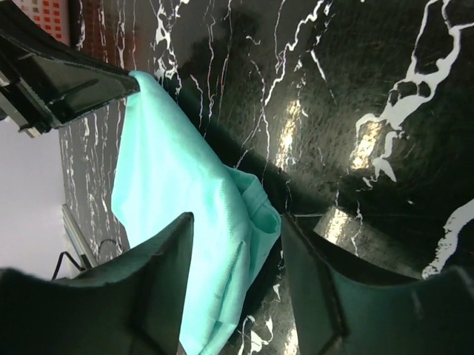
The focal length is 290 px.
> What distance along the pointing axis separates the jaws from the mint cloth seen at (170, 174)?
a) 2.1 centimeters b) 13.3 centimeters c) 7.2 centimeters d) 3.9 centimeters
c
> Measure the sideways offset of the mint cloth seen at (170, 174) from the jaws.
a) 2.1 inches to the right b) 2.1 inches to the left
b
